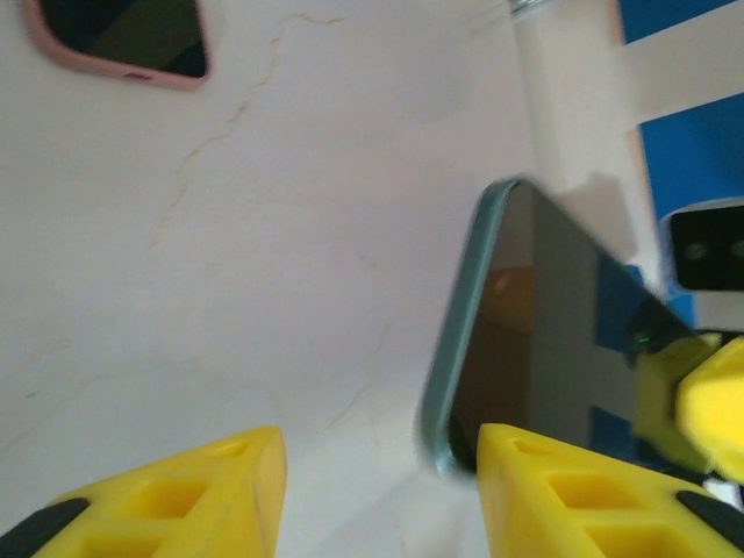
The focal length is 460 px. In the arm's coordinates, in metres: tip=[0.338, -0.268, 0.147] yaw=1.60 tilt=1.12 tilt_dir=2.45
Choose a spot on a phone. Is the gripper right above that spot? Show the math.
Phone: at (546, 337)
Where the gripper would land: (380, 448)
Gap right in the image ≈ 0.034 m
Gap up in the image ≈ 0.025 m
Image right, in the arm's axes = (cos(yaw), sin(yaw)) = (cos(1.60), sin(1.60)) = (-0.029, 1.000)
Image up, in the arm's axes = (-sin(yaw), cos(yaw)) = (-1.000, -0.029)
Move = gap right × image right + gap up × image up = 0.034 × (-0.029, 1.000) + 0.025 × (-1.000, -0.029) = (-0.026, 0.033) m
New position = tip + move = (0.338, -0.268) + (-0.026, 0.033) = (0.312, -0.235) m
Length of the move = √((-0.026)² + 0.033²) = 0.042 m
Lined up (within 0.02 m)? 0.042 ≥ 0.02, so no
